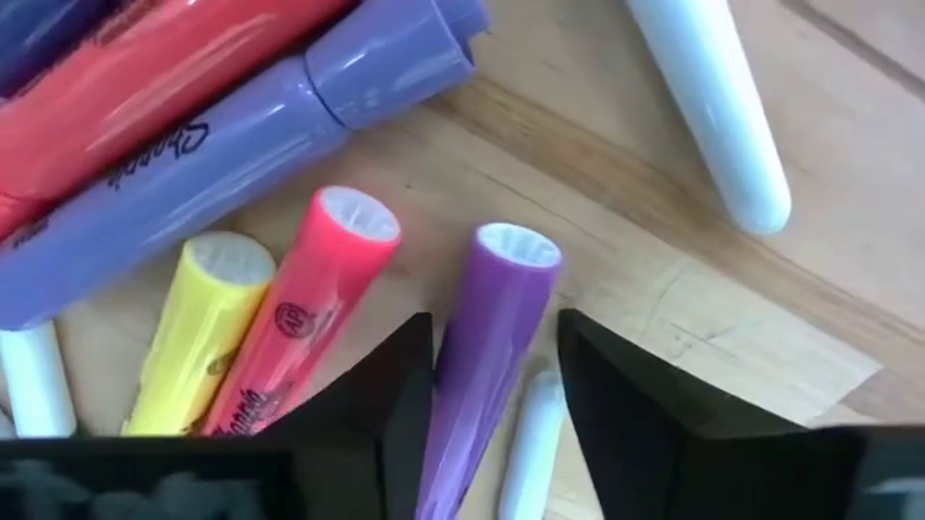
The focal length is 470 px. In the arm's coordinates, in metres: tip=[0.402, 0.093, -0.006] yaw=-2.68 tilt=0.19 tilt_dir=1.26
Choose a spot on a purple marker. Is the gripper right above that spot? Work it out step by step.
Purple marker: pixel (484, 347)
Spot straight below the gripper: (504, 337)
Gap right in the picture: about -0.003 m
Gap up in the picture: about 0.009 m (measured in the arm's xy plane; from this camera angle, the point appears below the landing spot)
Picture right, in the arm's axes = (cos(yaw), sin(yaw)) = (cos(-2.68), sin(-2.68)) = (-0.895, -0.445)
Picture up, in the arm's axes = (-sin(yaw), cos(yaw)) = (0.445, -0.895)
Move = gap right * picture right + gap up * picture up = -0.003 * (-0.895, -0.445) + 0.009 * (0.445, -0.895) = (0.007, -0.007) m
Target = tip + move = (0.402, 0.093) + (0.007, -0.007) = (0.409, 0.086) m
Length of the move = sqrt(0.007^2 + (-0.007)^2) = 0.010 m
Lined up (within 0.02 m)? 0.010 < 0.02, so yes
